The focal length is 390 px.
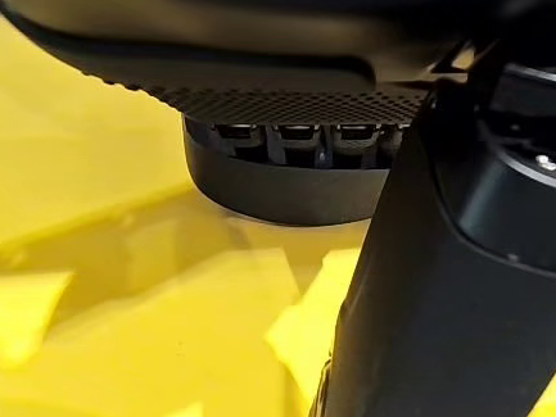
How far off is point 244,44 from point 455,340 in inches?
2.25

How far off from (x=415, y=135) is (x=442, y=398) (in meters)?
0.04

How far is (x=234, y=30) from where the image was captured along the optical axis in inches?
2.31

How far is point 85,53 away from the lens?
66mm

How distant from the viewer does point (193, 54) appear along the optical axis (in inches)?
2.55

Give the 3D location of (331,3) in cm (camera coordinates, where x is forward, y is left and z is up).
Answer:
(5.1, -0.7, 2.8)

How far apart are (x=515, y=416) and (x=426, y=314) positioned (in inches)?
0.93

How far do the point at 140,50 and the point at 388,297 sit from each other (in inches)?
2.24

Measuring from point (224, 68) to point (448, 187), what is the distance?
4.2 centimetres

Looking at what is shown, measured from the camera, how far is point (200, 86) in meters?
0.07

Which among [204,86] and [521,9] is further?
[204,86]

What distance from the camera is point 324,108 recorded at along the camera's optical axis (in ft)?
0.26

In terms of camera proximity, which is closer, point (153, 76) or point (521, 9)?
point (521, 9)

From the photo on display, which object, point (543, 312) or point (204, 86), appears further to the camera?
point (204, 86)

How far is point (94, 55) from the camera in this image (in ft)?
0.22

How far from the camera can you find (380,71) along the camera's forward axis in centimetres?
6.2

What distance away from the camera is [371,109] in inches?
2.95

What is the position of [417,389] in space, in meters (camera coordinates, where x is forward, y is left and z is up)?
(0.065, -0.024, -0.031)

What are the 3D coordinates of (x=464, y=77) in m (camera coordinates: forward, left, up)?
(0.059, -0.030, 0.021)

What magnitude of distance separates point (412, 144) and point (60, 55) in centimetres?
5.9

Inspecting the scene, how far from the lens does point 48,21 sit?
62 millimetres
